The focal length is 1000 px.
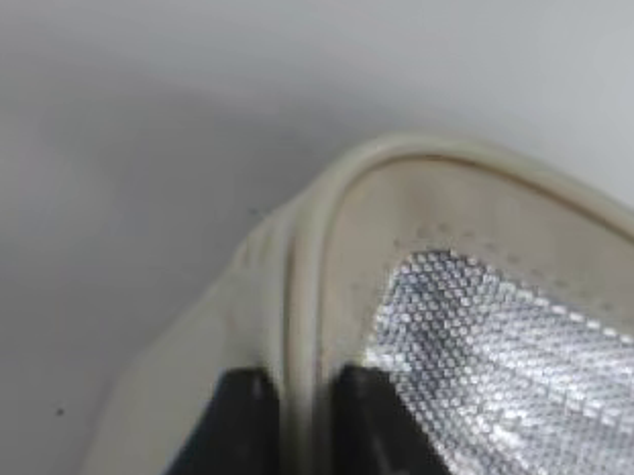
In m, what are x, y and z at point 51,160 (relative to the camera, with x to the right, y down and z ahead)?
(-0.068, -0.020, 0.254)

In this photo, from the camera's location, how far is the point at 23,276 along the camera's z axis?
248 millimetres

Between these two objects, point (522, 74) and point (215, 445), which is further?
point (522, 74)

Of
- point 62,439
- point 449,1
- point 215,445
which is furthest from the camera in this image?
point 449,1

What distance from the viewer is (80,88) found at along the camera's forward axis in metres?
0.259

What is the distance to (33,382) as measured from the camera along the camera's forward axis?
245 millimetres

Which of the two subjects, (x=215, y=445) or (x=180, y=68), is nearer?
(x=215, y=445)

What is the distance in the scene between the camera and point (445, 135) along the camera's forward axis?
0.287m

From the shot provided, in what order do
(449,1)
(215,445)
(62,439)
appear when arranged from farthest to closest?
1. (449,1)
2. (62,439)
3. (215,445)

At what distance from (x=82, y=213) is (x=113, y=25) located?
0.170 ft

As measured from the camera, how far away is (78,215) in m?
0.254

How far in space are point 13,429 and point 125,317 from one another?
37 millimetres

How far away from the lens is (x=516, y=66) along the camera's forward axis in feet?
0.972

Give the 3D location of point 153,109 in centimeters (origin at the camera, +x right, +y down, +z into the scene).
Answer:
(-4.3, -3.4, 26.4)

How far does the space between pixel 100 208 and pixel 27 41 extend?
0.048 meters

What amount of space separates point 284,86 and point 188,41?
2.9 centimetres

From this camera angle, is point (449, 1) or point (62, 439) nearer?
point (62, 439)

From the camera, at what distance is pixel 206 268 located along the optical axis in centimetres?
26.2

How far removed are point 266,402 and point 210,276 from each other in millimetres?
156

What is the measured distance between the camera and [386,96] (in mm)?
283

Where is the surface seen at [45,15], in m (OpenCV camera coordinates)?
(-0.072, -0.059, 0.260)

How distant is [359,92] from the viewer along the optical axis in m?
0.281
